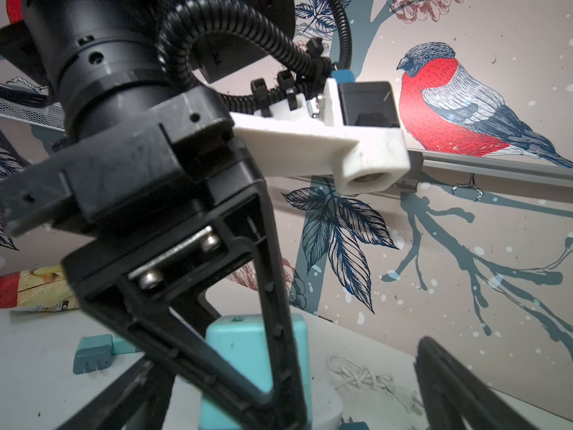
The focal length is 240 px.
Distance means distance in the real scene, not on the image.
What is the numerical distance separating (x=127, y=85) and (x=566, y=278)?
0.722 m

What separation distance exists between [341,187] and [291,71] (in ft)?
0.203

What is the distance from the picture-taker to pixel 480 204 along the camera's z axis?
1.662 ft

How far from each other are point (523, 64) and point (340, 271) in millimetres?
572

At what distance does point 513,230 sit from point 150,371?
2.152 ft

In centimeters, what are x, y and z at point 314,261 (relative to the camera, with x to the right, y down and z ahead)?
(8.1, 11.9, 66.7)

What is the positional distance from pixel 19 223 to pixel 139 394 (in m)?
0.055

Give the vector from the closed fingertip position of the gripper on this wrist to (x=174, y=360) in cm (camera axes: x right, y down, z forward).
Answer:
(-3.9, -0.5, -1.5)

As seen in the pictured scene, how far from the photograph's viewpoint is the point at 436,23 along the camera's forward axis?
1.754 ft

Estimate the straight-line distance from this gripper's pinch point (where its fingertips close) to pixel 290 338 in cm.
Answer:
1.4

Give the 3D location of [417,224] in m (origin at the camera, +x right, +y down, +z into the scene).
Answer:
(0.312, 0.021, 0.562)

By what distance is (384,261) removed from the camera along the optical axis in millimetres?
594

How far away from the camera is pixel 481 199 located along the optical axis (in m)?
0.506

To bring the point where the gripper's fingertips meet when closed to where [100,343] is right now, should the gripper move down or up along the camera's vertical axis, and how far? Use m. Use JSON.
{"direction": "down", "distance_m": 0.132}

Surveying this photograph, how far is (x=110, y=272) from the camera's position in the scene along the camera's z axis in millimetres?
74

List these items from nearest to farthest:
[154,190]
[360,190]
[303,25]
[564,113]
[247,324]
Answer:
[154,190] → [247,324] → [360,190] → [564,113] → [303,25]

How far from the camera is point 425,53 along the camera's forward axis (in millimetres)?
545

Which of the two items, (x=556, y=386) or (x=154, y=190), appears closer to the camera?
(x=154, y=190)

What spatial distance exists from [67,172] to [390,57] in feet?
2.287

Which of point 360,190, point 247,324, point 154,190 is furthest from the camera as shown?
point 360,190

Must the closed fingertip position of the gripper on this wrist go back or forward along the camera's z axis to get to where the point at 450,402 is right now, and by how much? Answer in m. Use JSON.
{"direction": "back", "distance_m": 0.022}

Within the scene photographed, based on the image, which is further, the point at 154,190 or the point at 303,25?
the point at 303,25

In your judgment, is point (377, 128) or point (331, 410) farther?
point (331, 410)

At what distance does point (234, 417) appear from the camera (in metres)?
0.082

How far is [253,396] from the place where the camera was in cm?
8.2

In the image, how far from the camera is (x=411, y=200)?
0.566 m

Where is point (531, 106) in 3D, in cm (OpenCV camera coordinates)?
(49.8, -20.5, 46.3)
